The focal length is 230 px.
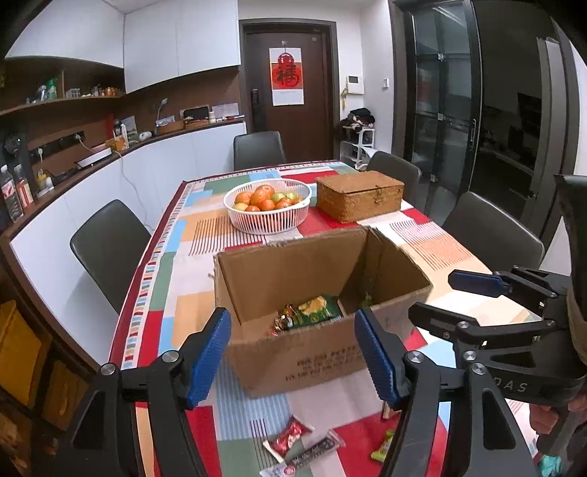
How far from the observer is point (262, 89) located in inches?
78.41

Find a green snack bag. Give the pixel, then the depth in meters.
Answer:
(314, 311), 0.348 meters

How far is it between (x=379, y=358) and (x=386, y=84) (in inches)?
89.03

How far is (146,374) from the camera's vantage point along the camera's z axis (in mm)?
58

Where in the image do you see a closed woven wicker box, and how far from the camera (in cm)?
(360, 195), 61.1 cm

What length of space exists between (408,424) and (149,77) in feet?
7.24

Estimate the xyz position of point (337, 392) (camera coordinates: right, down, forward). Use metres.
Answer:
(0.061, 0.208, 0.262)

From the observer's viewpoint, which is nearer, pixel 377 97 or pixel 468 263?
pixel 468 263

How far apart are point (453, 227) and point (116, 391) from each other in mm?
842

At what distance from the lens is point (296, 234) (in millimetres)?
603

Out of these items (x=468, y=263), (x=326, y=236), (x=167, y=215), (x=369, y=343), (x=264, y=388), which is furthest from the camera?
(x=167, y=215)

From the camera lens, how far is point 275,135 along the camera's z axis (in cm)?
167.6

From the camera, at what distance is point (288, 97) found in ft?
6.88

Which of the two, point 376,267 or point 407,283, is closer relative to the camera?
point 407,283

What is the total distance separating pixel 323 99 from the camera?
2.18m

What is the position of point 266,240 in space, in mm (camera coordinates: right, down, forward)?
(-67, 5, 586)

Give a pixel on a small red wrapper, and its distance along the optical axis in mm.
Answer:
(290, 441), 194 mm

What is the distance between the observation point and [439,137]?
137.3cm

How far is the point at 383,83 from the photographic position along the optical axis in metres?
1.67

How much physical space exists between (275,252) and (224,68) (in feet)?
6.50
